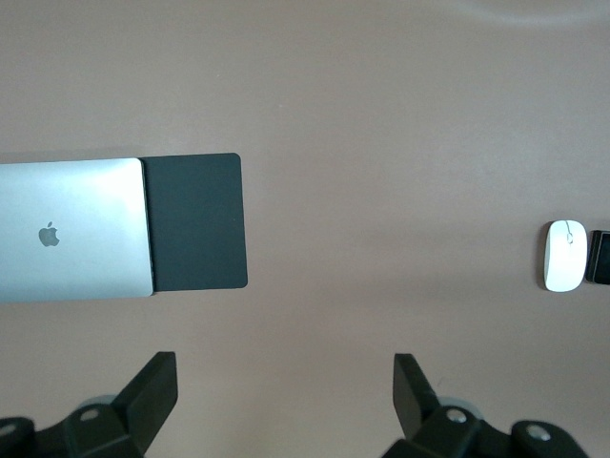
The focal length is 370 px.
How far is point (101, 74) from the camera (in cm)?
54.5
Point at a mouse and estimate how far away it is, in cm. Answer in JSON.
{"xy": [566, 239], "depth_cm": 55.5}
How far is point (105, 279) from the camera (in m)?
0.571
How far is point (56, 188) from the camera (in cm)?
55.4
